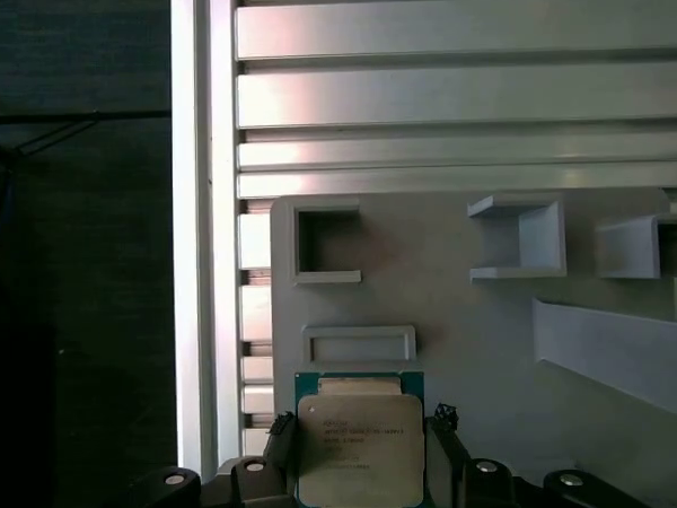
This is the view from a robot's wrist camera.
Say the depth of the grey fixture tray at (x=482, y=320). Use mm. 242
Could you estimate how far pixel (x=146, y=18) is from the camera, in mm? 1121
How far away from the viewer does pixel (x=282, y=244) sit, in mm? 246
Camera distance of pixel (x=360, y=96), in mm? 253
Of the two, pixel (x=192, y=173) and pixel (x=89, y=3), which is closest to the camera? pixel (x=192, y=173)
